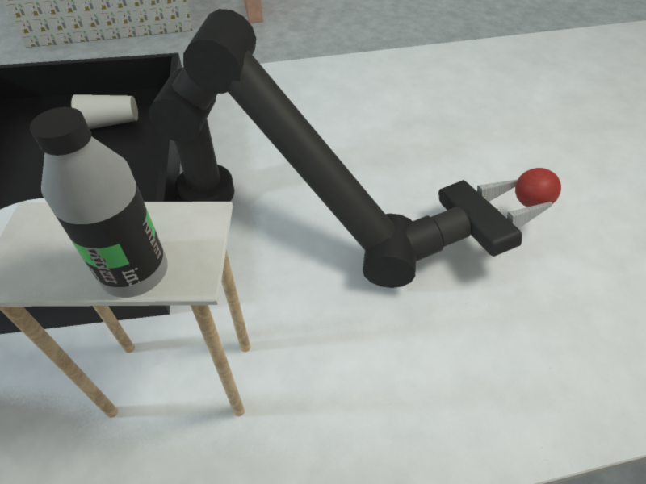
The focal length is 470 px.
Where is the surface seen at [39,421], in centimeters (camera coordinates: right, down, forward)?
(-35.3, 22.4, 59.1)

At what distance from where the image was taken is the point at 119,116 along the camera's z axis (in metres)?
0.923

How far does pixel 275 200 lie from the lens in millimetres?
835

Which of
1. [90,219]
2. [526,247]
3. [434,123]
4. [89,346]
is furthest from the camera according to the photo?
[434,123]

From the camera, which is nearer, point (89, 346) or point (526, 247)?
point (89, 346)

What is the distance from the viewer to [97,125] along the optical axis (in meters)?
0.930

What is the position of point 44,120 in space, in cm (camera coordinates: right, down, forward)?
(-16.5, -7.2, 28.2)

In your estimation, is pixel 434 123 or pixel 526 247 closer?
pixel 526 247

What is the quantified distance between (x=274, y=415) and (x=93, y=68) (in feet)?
2.696

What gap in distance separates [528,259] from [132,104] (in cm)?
78.3

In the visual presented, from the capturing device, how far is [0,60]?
2.333m

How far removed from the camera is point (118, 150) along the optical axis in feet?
2.999

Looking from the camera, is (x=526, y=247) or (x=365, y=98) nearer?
(x=526, y=247)

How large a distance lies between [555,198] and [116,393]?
66.8 cm

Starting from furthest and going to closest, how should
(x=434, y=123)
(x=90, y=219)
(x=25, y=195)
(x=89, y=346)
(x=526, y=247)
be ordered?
(x=434, y=123), (x=25, y=195), (x=526, y=247), (x=89, y=346), (x=90, y=219)

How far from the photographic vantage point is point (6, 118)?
97.5 cm

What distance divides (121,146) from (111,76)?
200mm

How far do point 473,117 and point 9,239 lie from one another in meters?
0.864

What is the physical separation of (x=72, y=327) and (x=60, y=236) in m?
0.312

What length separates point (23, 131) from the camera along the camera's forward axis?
0.951 meters

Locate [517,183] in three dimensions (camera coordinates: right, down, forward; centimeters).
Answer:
(29.4, -8.9, 71.6)

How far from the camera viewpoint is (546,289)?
28.28 inches

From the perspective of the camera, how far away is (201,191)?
79.7cm
